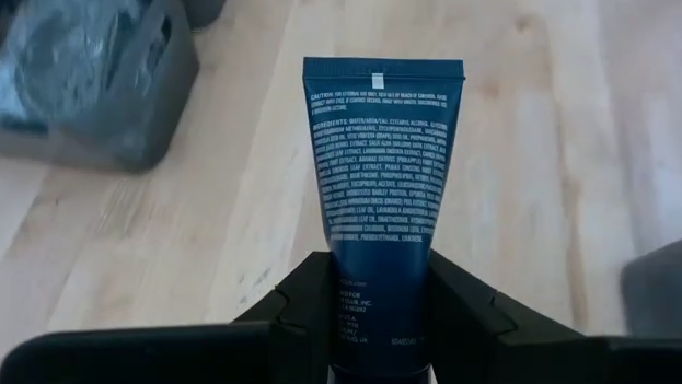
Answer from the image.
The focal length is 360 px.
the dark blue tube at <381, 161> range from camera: 90 mm
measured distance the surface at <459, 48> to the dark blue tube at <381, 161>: 272 mm
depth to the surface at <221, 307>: 225 mm
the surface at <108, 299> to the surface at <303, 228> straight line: 133 mm
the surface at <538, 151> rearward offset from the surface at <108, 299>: 49 mm
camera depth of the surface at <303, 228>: 248 mm
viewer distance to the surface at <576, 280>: 237 mm
